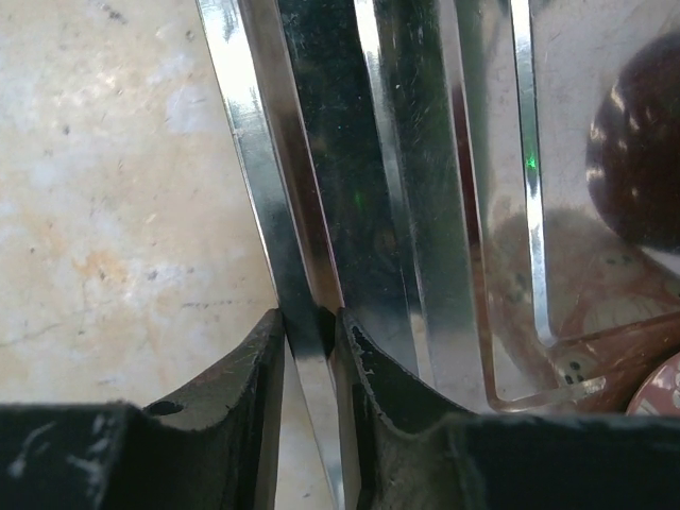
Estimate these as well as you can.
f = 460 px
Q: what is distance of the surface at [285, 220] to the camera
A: 5.4 inches
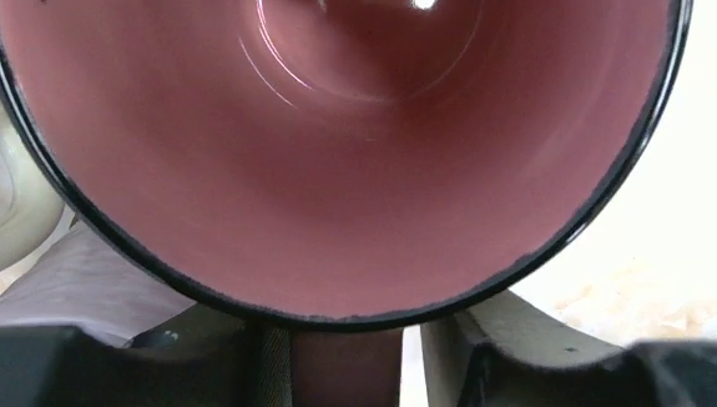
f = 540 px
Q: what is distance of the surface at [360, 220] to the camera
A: 3.9 inches
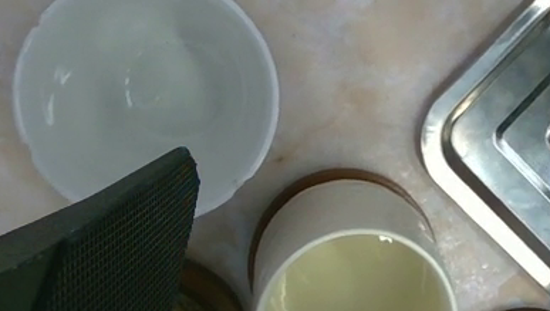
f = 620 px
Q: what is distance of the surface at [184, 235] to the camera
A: 5.8 inches
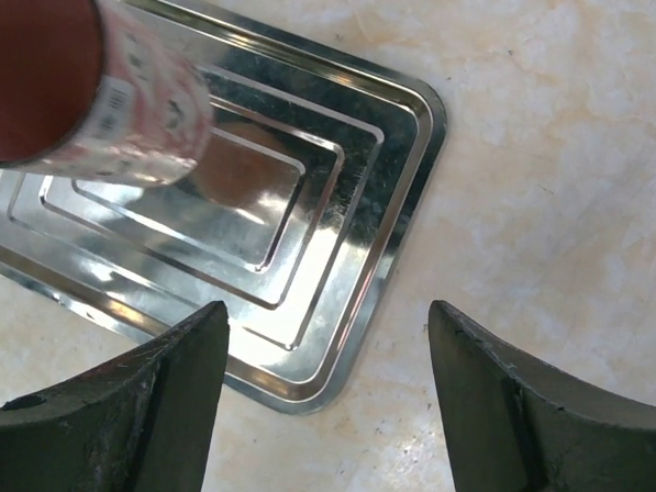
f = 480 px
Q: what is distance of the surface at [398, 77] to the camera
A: 13.5 inches
